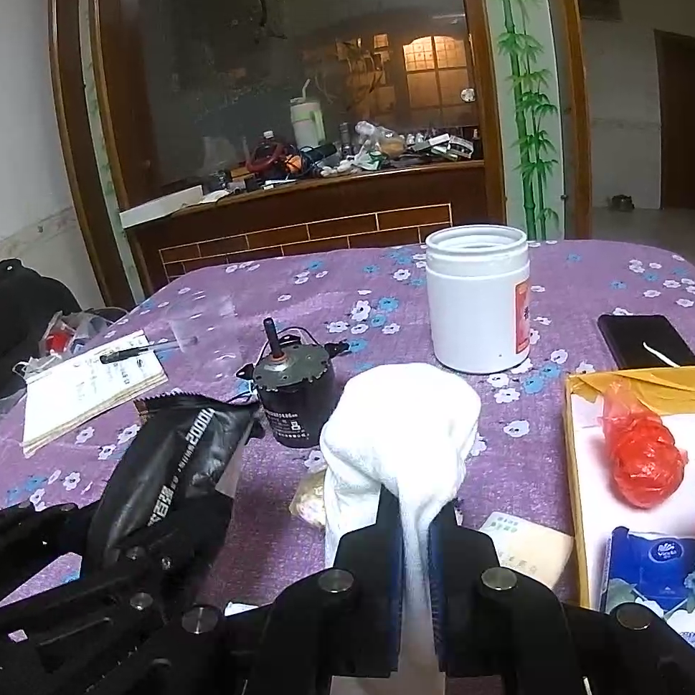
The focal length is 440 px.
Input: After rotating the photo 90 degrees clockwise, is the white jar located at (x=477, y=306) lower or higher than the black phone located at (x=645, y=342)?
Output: higher
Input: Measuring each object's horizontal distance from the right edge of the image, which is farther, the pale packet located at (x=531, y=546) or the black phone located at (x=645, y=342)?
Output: the pale packet
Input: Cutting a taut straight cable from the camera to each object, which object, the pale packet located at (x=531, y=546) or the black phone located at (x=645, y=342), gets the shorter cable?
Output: the pale packet
